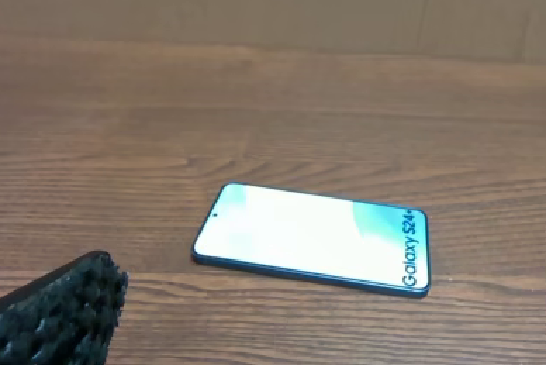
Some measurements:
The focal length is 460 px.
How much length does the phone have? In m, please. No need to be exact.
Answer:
approximately 0.16 metres
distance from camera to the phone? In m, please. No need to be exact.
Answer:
approximately 0.32 metres
